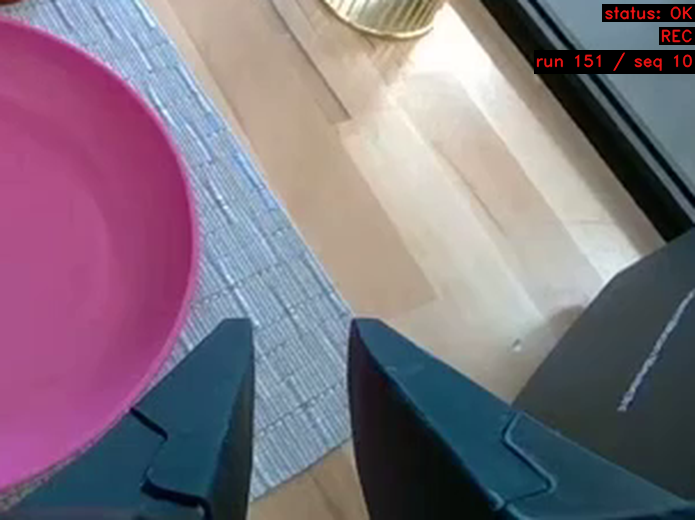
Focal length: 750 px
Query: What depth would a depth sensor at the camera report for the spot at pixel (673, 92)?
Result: ~187 centimeters
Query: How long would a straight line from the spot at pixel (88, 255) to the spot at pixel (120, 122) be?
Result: ~6 centimeters
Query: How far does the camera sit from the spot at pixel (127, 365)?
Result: ~25 centimeters
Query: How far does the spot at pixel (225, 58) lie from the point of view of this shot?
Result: ~36 centimeters
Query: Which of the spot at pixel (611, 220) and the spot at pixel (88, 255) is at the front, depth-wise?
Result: The spot at pixel (88, 255)
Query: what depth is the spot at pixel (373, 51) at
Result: ~39 centimeters
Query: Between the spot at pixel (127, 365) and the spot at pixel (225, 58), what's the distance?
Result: ~17 centimeters
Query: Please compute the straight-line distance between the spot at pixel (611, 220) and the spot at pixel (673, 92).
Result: ~166 centimeters
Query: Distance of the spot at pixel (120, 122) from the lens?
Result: ~29 centimeters
